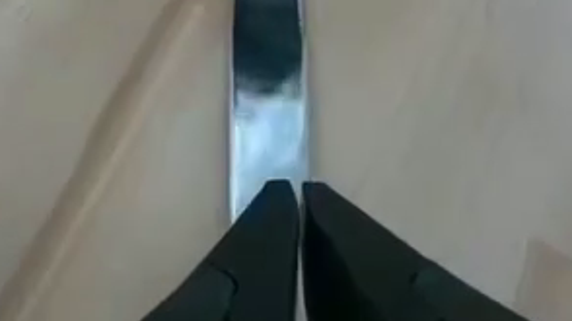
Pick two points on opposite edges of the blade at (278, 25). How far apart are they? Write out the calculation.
Real size ~ 1.7 cm
Edge pixels: (235, 25), (303, 26)
Apparent size = sqrt((303 - 235)**2 + (26 - 25)**2) = 68 px
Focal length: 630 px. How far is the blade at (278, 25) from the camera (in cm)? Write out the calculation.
Depth = focal length * real size / apparent size = 630 * 1.7 / 68 = 15.8 cm
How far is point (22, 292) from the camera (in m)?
0.130
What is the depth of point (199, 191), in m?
0.142
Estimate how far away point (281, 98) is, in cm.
15.0
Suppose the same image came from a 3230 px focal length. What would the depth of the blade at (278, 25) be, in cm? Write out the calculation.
Depth = focal length * real size / apparent size = 3230 * 1.7 / 68 = 80.8 cm
